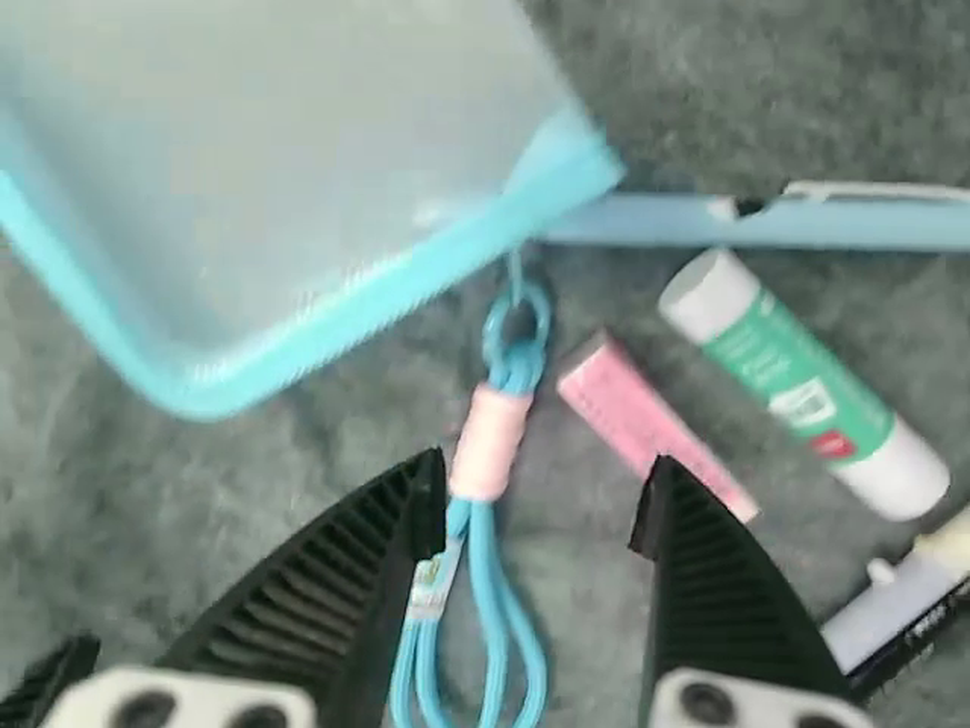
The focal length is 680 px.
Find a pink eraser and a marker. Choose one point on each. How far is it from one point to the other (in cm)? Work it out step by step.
Pink eraser: pixel (650, 423), depth ≈ 16.6 cm
Marker: pixel (910, 599), depth ≈ 18.1 cm
Gap in the image plane ≈ 8.6 cm
Depth gap = 18.1 - 16.6 = 1.5 cm
Total distance = √(gap in the image plane² + depth gap²) = √(8.6² + 1.5²) = 8.7 cm
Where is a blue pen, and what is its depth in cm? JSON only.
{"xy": [788, 223], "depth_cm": 15.9}
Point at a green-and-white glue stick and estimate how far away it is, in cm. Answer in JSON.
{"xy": [804, 381], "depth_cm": 15.6}
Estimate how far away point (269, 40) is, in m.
0.159
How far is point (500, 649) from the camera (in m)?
0.200
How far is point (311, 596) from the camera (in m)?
0.091
